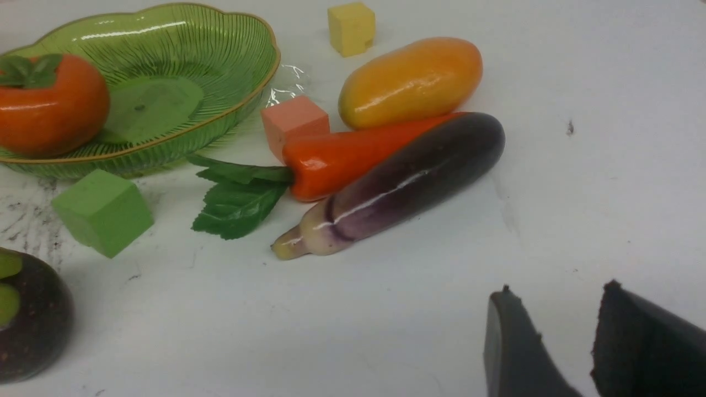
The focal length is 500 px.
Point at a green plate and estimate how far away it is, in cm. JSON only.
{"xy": [185, 55], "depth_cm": 48.3}
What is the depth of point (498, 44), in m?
0.48
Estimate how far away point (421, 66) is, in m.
0.35
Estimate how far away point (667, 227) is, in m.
0.29
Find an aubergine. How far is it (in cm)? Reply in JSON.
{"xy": [454, 152], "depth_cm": 30.4}
